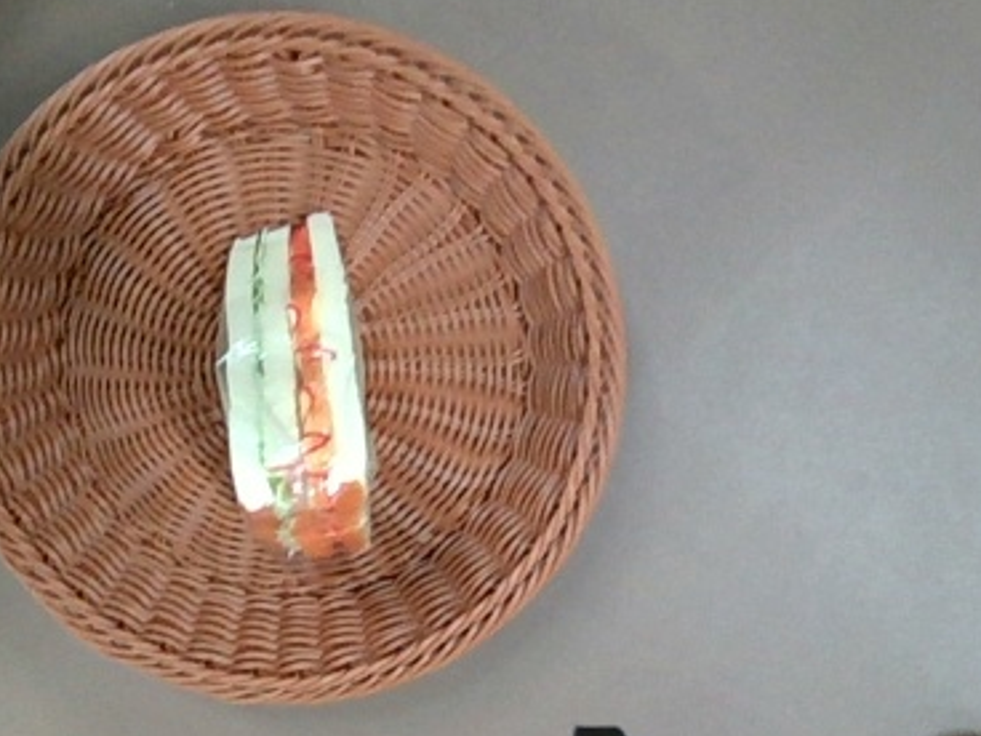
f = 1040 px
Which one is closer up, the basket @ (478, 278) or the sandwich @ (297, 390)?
In the depth comparison of the basket @ (478, 278) and the sandwich @ (297, 390), the closer one is the sandwich.
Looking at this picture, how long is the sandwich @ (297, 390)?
A ruler laid along the sandwich @ (297, 390) would read about 0.141 meters.
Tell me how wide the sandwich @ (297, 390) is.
The sandwich @ (297, 390) is roughly 0.052 meters across.
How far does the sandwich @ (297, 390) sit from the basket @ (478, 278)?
A string stretched from the basket @ (478, 278) to the sandwich @ (297, 390) would measure 0.120 meters.
